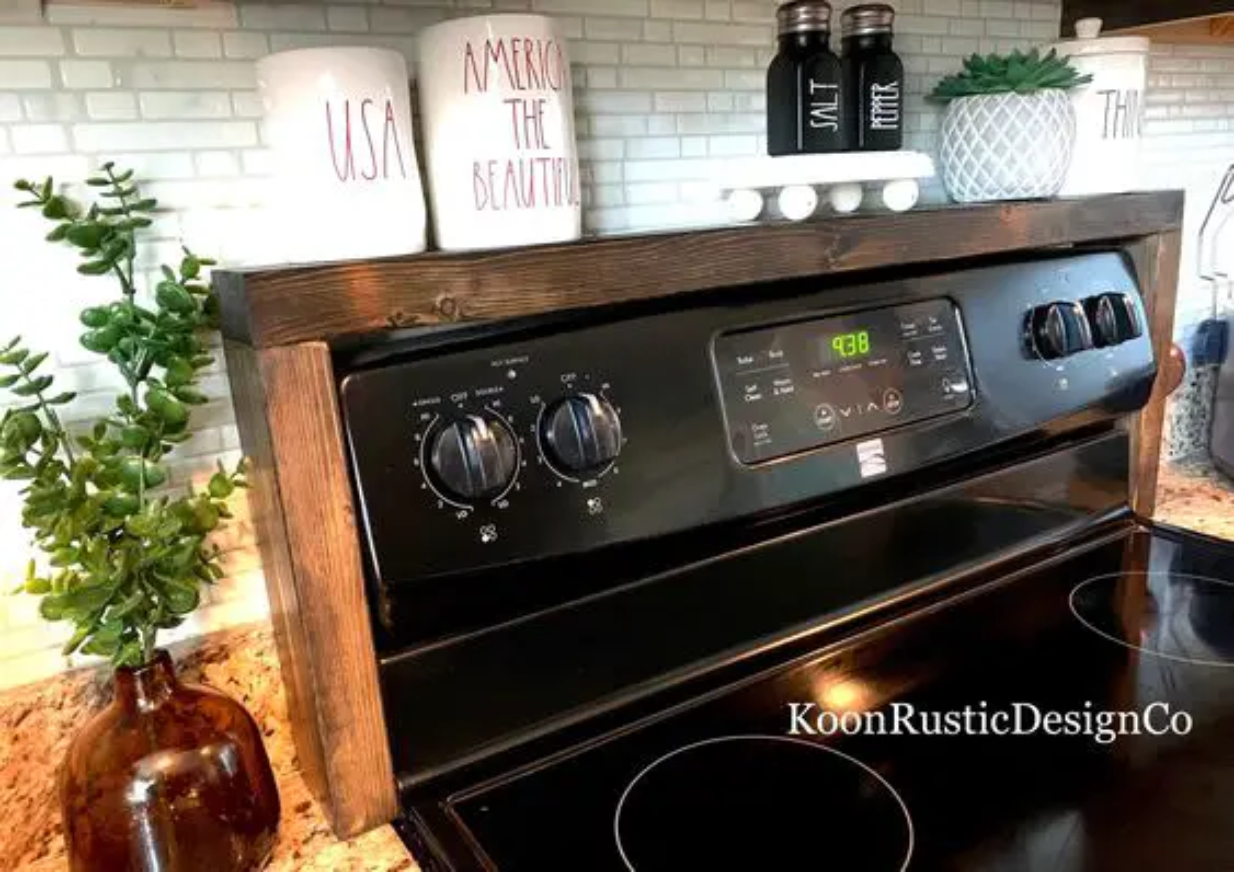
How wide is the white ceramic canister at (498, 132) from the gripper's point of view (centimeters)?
About 11.0 cm, judging by the image.
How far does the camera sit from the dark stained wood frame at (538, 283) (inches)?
Approximately 35.5 in.
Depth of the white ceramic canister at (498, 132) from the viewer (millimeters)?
Approximately 921 mm.
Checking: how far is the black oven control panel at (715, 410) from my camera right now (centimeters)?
It's roughly 99.0 cm from the lens.
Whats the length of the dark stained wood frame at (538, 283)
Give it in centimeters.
68.4 cm.
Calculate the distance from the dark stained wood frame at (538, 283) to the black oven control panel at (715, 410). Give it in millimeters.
It's about 185 mm.
